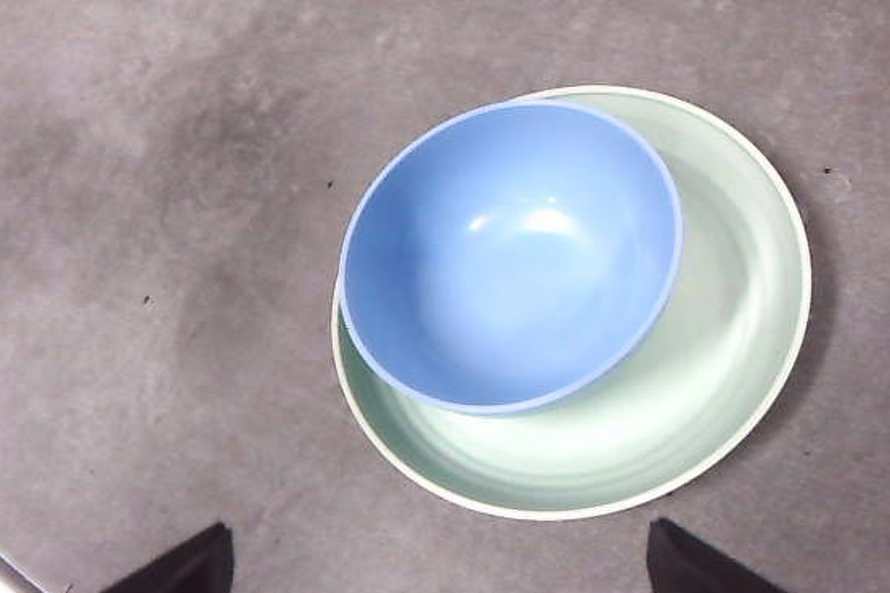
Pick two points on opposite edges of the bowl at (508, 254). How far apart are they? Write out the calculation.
True size ~ 13.7 cm
Opposite edges: (386, 380), (635, 132)
Apparent size = sqrt((635 - 386)**2 + (380 - 132)**2) = 351 px
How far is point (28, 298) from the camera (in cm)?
43.2
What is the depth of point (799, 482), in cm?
27.4
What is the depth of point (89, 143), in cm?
46.5
